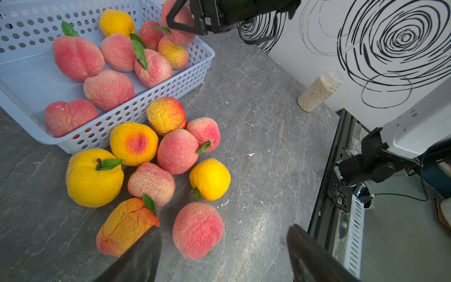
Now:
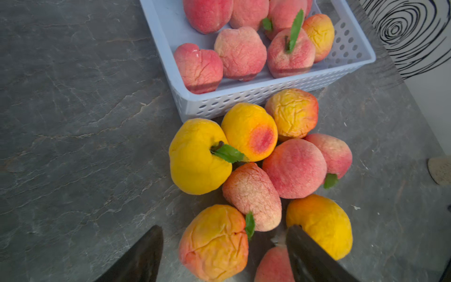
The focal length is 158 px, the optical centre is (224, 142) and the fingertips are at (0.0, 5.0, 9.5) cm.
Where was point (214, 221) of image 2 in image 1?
[116, 212]
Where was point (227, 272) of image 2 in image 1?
[136, 238]
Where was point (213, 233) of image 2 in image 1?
[116, 220]
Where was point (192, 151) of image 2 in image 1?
[76, 175]
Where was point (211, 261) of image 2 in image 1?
[120, 238]
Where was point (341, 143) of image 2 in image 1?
[203, 119]
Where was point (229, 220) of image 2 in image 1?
[125, 206]
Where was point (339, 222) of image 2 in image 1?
[208, 169]
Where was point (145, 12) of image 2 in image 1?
out of view
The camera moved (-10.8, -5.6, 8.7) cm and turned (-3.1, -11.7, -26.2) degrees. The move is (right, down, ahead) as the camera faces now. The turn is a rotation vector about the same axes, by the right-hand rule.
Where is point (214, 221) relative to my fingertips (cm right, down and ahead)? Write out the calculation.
Match in image 1: (116, 212)
Lens distortion: small
With the camera's turn undone = (116, 212) rotated by (3.1, 11.7, 26.2) degrees = (144, 154)
Parallax in x = 144 - 214 = -70 px
Pixels from centre = 144 - 224 = -80 px
Depth = (focal length * move right - pixels from centre * move ahead) / parallax = (158 * (-10.8) - (-80) * 8.7) / (-70) = (-1706.4 - (-696)) / (-70) = -1010.4 / (-70) = 14.4 cm
Right of the camera: about -0.8 cm
Down from the camera: about 6.8 cm
From the fingertips = (right, down, depth) - fingertips = (-0.8, 6.8, 14.4) - (0.0, 5.0, 9.5) = (-0.8, 1.8, 4.9) cm
If I closed now, would that point be between the fingertips? no
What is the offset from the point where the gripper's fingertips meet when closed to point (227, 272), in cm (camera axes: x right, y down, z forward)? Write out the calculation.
Match in image 1: (136, 238)
Lens distortion: small
With the camera's turn undone = (136, 238) rotated by (3.1, 11.7, 26.2) degrees = (149, 182)
Parallax in y = 182 - 272 = -90 px
Pixels from centre = 182 - 142 = 40 px
Depth = (focal length * move down - pixels from centre * move ahead) / parallax = (158 * (-5.6) - 40 * 8.7) / (-90) = (-884.8 - 348) / (-90) = -1232.8 / (-90) = 13.7 cm
Right of the camera: about 0.3 cm
Down from the camera: about 10.5 cm
From the fingertips = (right, down, depth) - fingertips = (0.3, 10.5, 13.7) - (0.0, 5.0, 9.5) = (0.3, 5.5, 4.2) cm
If I closed now, would that point be between the fingertips? no
